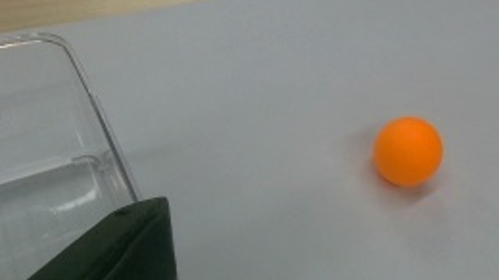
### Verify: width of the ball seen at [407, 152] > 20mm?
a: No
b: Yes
b: Yes

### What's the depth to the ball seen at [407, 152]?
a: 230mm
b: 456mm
a: 230mm

